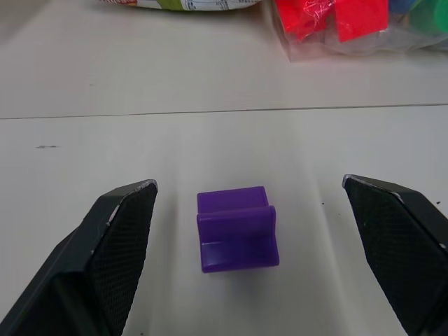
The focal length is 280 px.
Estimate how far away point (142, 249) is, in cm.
8.8
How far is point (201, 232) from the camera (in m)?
0.11
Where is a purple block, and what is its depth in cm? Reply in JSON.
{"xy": [235, 218], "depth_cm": 11.0}
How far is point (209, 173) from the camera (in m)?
0.15
